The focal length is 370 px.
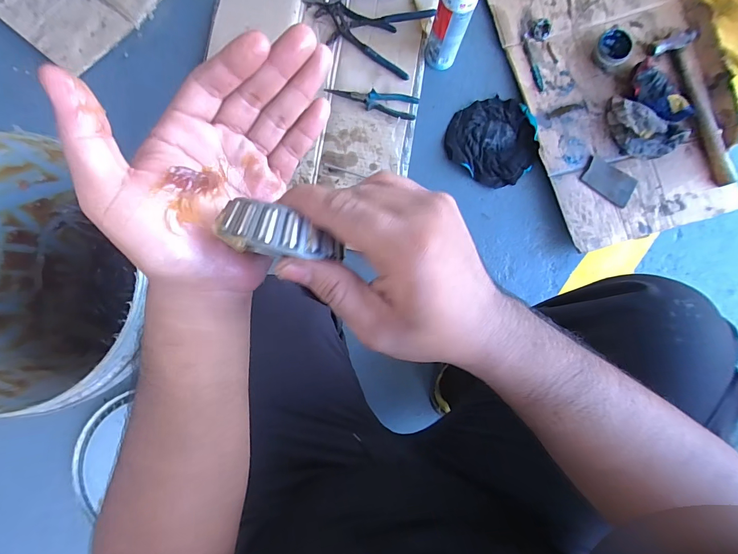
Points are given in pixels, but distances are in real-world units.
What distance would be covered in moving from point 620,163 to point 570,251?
250 mm

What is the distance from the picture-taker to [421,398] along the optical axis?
783mm

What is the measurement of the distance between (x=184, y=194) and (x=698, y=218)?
1018mm

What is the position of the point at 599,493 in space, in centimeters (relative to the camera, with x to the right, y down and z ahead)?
(16.2, 15.2, 25.6)

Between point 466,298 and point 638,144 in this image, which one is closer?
point 466,298

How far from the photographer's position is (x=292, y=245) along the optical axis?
7.05 inches

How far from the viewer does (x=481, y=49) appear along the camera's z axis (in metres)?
0.823

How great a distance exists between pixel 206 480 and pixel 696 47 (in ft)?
4.088

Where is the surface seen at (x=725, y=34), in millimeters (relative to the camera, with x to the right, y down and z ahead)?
(863, -586, 885)

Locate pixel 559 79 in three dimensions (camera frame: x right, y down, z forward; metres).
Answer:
(0.422, -0.437, 0.811)

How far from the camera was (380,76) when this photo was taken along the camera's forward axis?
0.800 m

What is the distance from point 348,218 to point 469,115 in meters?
0.744

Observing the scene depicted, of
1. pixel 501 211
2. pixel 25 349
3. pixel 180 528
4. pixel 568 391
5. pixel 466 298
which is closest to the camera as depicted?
pixel 466 298

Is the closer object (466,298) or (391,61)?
(466,298)

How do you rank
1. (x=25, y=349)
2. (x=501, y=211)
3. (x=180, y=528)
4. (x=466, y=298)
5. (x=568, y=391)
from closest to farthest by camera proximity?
(x=466, y=298) < (x=568, y=391) < (x=180, y=528) < (x=25, y=349) < (x=501, y=211)

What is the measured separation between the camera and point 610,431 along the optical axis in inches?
8.53

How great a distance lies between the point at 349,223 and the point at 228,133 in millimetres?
115

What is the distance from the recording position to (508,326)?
206mm

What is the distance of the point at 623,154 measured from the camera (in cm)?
80.9

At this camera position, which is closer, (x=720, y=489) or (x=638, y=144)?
(x=720, y=489)

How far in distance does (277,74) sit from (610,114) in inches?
34.04

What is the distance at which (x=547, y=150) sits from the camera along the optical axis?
0.775m

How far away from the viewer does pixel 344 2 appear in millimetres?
812
